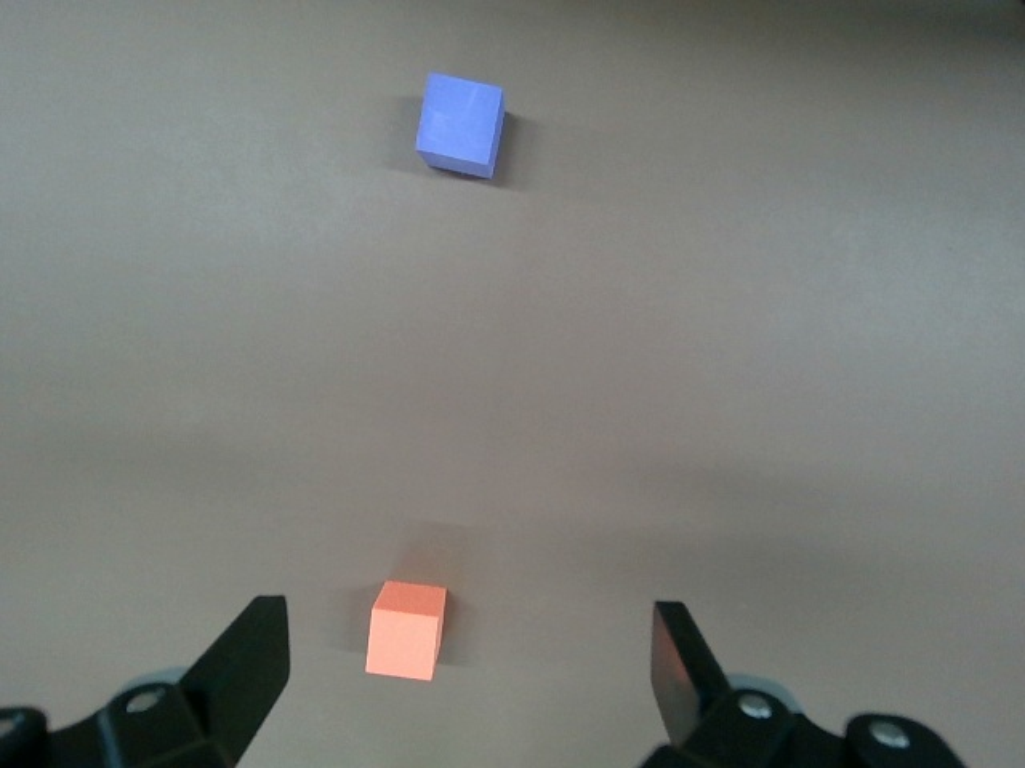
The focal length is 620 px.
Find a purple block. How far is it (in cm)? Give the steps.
Position in the image: (462, 122)
Edge pixels: (420, 118), (502, 134)
Size in the image = √((502 - 420)² + (134 - 118)²) = 84 px
Real size ≈ 6.6 cm
Depth = focal length × real size / size in the image = 620 × 6.6 / 84 = 48.7 cm
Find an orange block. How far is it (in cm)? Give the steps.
Position in the image: (404, 629)
Edge pixels: (401, 676), (411, 582)
Size in the image = √((411 - 401)² + (676 - 582)²) = 95 px
Real size ≈ 8.4 cm
Depth = focal length × real size / size in the image = 620 × 8.4 / 95 = 54.8 cm
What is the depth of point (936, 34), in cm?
53.5
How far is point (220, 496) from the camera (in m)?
0.597
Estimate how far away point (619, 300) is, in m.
0.569
